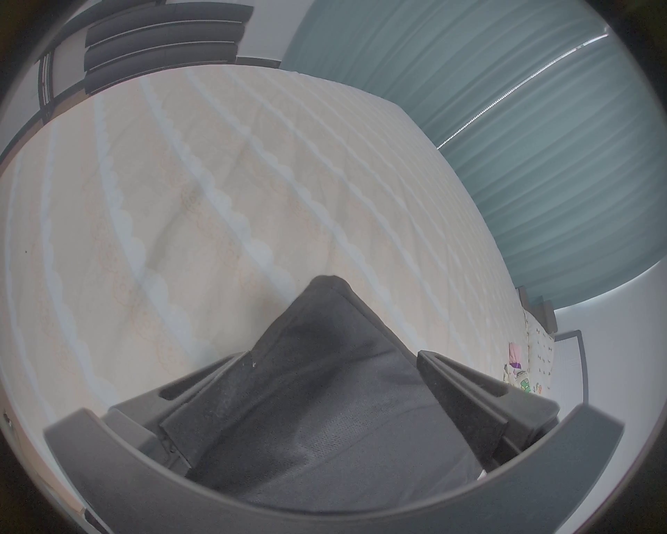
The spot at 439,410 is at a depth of 17.1 cm.
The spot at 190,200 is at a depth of 11.9 cm.
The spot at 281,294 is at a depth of 13.7 cm.
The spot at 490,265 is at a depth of 53.9 cm.
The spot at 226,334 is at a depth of 10.8 cm.
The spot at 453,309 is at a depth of 27.2 cm.
